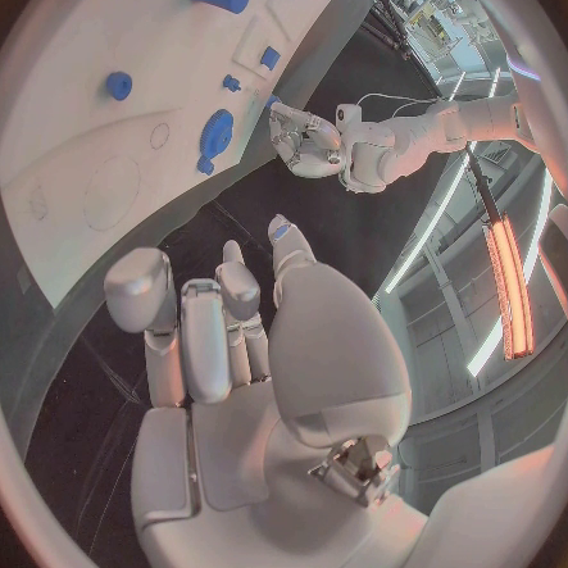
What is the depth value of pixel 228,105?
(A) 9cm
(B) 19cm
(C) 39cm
B
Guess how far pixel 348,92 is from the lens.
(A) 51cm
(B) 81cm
A
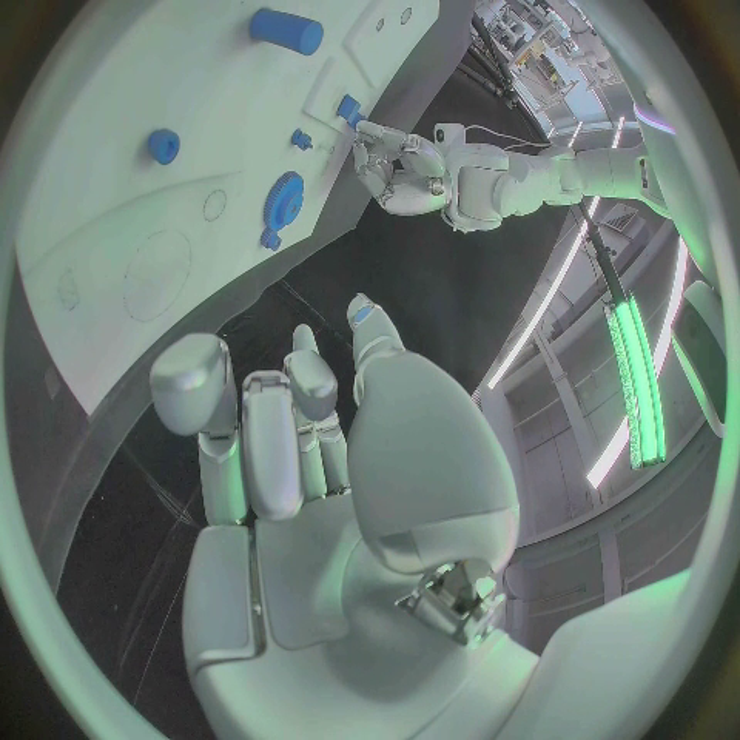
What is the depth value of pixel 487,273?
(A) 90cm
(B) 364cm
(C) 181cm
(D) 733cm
A
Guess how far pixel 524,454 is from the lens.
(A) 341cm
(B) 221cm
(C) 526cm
B
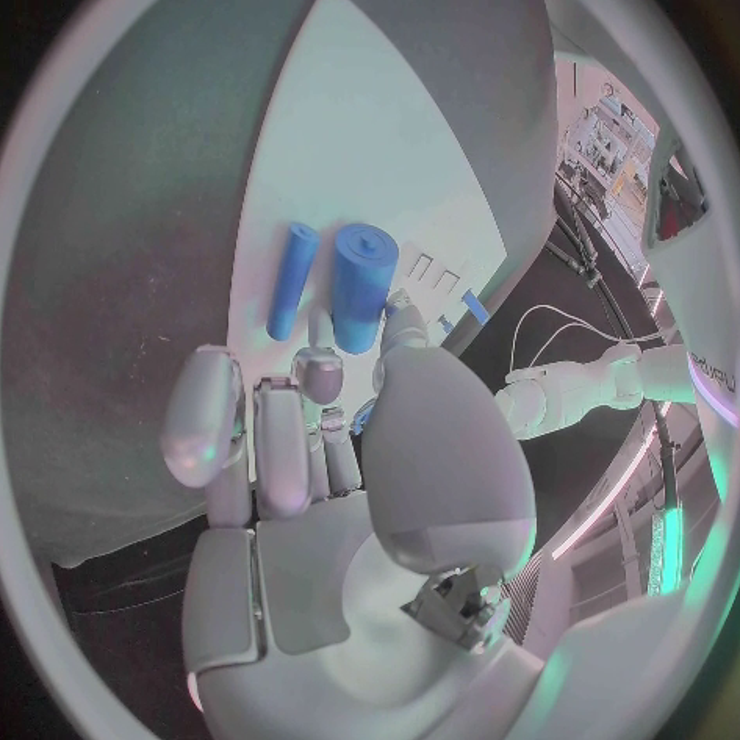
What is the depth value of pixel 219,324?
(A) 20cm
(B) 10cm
B
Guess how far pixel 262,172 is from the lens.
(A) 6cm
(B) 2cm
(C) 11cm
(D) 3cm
A
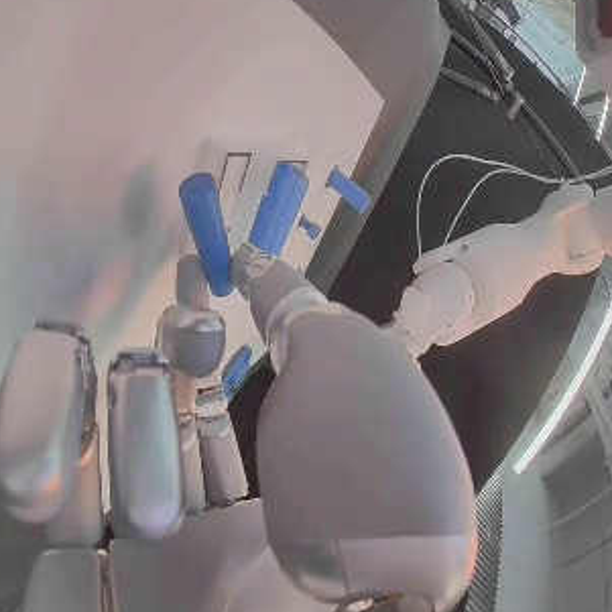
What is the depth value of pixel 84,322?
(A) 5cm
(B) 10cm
B
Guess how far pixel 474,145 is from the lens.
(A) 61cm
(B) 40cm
A
